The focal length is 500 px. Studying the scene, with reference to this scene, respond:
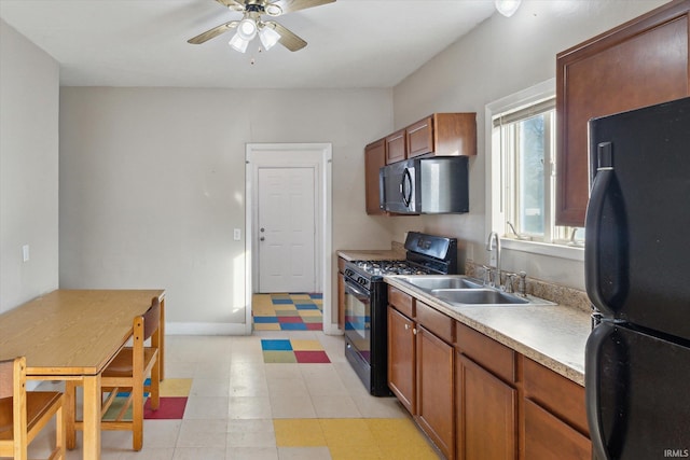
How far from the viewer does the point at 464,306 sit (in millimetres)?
2354

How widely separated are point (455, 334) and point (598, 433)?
1.22m

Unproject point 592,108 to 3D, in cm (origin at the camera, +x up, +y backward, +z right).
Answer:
(44, -180, 90)

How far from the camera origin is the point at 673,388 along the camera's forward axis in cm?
93

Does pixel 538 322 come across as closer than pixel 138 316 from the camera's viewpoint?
Yes

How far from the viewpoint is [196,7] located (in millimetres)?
3082

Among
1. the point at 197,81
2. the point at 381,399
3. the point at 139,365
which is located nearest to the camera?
the point at 139,365

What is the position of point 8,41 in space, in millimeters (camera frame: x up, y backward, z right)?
(1253, -3299, -2238)

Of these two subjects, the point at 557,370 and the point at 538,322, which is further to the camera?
the point at 538,322

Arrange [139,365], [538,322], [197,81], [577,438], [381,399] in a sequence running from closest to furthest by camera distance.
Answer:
[577,438]
[538,322]
[139,365]
[381,399]
[197,81]

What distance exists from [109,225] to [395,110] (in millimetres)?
3177

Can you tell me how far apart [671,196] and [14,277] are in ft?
12.4

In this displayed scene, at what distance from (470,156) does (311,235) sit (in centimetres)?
472

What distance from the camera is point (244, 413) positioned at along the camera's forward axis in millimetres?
3232

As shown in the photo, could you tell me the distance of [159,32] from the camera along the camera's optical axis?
3549 millimetres

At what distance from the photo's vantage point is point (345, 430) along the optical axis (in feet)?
9.84

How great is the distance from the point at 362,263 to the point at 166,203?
7.41 ft

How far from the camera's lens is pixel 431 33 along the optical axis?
3541mm

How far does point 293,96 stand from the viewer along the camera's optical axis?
521 centimetres

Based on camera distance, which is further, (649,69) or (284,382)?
(284,382)

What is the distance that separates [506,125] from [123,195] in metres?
3.85

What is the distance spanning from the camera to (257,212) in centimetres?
780

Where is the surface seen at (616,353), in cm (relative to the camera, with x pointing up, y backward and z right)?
(-27, -107, 58)
